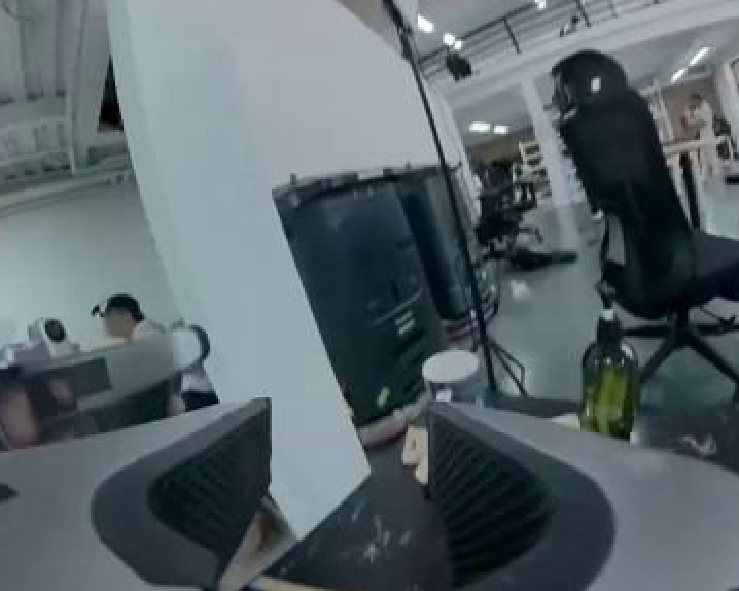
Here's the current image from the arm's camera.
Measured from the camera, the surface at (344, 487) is 83.3 centimetres away.
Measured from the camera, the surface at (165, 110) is 48.5 centimetres away.
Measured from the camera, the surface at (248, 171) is 63.3 centimetres away.
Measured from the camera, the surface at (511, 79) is 436.2 centimetres away.
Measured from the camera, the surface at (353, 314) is 109.6 centimetres away.
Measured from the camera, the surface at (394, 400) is 119.6 centimetres away.
